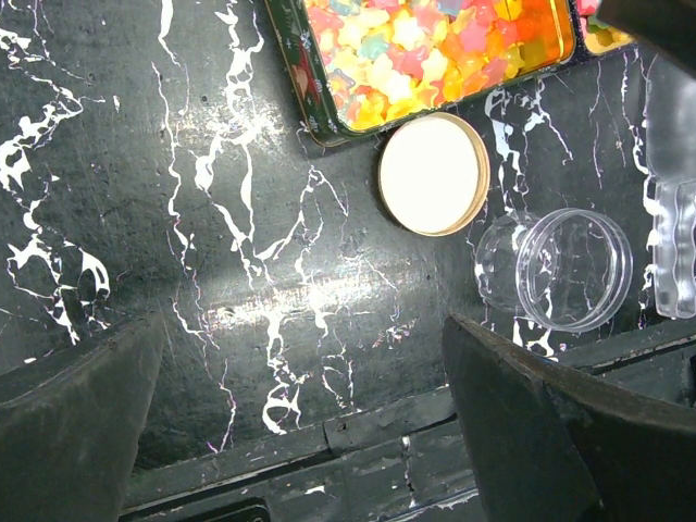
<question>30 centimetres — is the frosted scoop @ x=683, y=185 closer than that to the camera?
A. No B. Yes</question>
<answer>A</answer>
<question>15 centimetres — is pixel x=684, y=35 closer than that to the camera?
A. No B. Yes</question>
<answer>A</answer>
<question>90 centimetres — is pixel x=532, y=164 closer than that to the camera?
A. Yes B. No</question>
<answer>A</answer>
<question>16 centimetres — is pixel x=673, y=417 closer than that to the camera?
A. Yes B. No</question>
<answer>A</answer>
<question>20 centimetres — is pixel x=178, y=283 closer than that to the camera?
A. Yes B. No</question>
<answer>B</answer>
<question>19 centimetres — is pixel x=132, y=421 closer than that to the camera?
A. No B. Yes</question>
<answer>B</answer>
